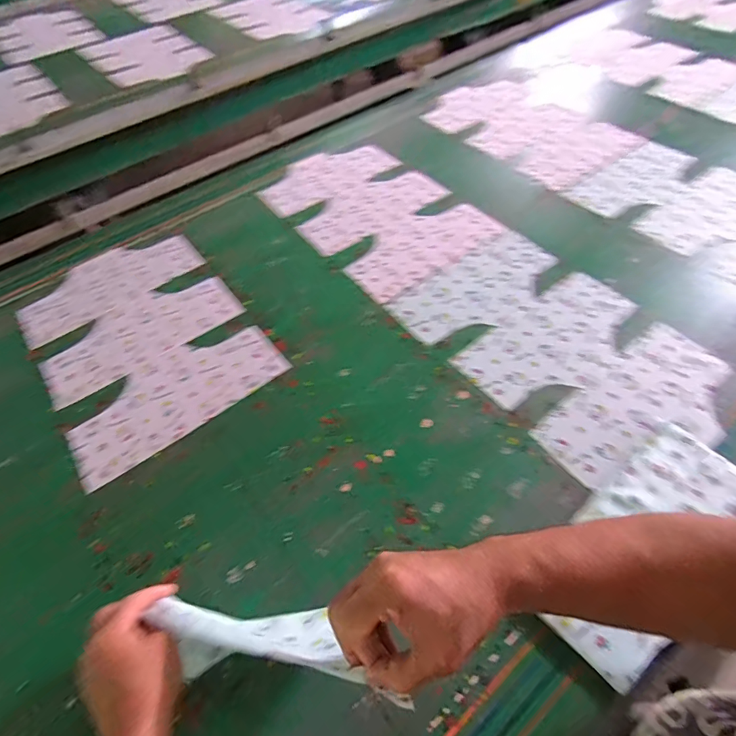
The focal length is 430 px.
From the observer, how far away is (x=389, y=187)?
1.015m

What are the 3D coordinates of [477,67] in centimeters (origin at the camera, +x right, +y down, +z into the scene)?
(43.1, -118.0, 170.5)

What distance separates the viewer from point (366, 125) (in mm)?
1284

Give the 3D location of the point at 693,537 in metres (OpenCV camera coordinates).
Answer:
(0.251, 0.131, 0.335)

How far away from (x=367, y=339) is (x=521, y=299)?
0.291 metres

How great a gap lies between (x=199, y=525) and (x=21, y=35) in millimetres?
2414

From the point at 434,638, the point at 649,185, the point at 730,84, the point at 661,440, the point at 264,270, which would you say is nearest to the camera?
the point at 434,638

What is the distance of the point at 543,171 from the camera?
1029mm

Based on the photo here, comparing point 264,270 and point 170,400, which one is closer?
point 170,400

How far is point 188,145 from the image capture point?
4.927 ft

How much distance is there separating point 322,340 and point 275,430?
179 mm

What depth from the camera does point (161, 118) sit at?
149.6 cm

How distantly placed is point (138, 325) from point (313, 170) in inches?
22.97

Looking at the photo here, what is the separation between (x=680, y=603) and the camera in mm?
331

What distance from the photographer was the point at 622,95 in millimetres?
1310

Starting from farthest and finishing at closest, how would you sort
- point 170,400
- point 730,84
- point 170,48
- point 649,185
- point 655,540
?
point 170,48
point 730,84
point 649,185
point 170,400
point 655,540

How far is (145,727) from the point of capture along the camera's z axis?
373mm

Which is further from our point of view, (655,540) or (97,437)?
(97,437)

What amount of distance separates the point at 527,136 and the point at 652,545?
1.088m

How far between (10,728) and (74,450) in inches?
13.07

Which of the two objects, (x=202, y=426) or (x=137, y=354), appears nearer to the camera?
(x=202, y=426)

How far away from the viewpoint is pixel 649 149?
106.3 centimetres

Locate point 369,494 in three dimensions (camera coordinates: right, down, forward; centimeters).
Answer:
(0.1, 17.3, 59.4)
